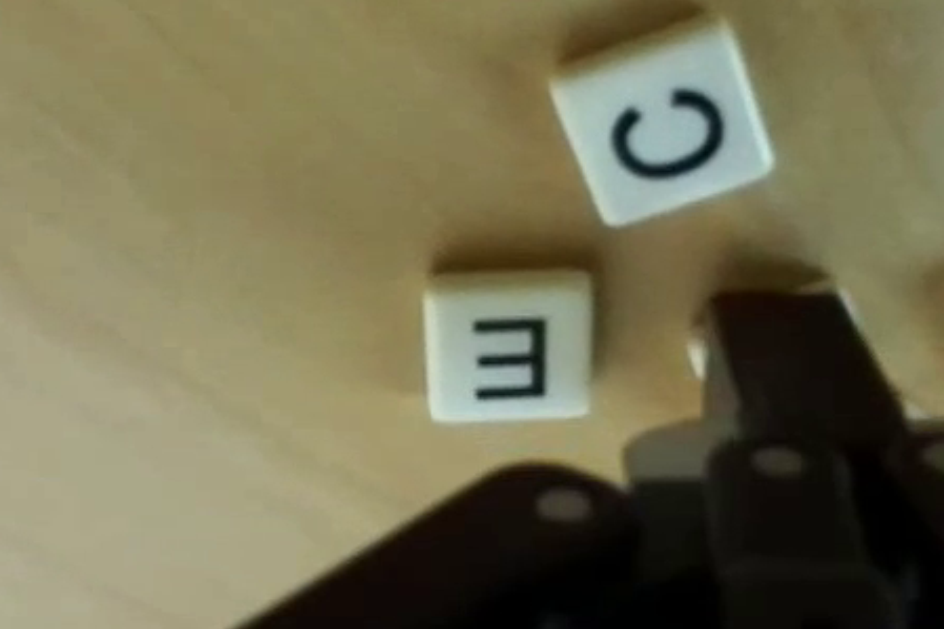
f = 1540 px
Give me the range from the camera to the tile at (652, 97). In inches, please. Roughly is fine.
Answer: 6
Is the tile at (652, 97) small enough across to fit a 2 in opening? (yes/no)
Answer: yes
